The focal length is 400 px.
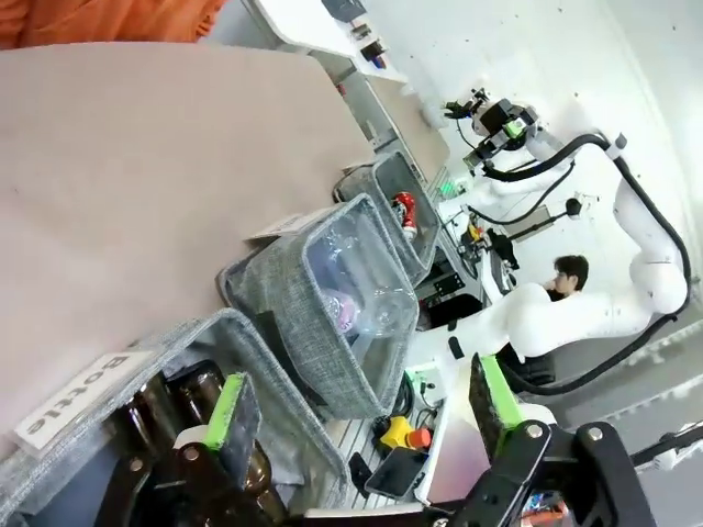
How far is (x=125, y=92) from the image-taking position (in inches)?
15.16

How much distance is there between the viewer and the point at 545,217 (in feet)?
6.864

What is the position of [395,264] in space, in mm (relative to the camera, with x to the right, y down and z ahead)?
(69, -10, 648)

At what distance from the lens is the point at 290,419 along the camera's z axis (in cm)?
37.2

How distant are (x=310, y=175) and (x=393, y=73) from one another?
6.047 feet

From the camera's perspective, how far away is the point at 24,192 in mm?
252

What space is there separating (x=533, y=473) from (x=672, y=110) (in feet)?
11.015

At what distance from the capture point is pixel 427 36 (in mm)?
2748

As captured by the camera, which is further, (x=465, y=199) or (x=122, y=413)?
(x=465, y=199)

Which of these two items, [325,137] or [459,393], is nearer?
[325,137]

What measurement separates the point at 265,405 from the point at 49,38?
0.557 meters

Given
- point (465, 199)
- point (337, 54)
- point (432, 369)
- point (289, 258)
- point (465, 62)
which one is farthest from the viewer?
point (465, 62)

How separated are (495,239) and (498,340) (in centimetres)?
176.2

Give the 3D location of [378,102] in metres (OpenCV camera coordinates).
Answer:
(0.112, -0.761, 1.693)

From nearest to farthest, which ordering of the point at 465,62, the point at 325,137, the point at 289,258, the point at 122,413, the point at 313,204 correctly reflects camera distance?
the point at 122,413 → the point at 289,258 → the point at 313,204 → the point at 325,137 → the point at 465,62

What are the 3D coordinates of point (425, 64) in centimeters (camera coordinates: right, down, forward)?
(57.6, -165.2, 285.8)

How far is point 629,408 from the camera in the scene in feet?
7.934

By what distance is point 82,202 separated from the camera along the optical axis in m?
0.305

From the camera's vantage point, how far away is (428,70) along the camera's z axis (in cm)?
287.5

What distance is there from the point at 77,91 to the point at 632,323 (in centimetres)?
103.7

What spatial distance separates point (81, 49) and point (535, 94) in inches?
124.16

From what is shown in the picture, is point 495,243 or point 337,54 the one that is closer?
point 337,54

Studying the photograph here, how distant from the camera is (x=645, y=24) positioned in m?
1.787
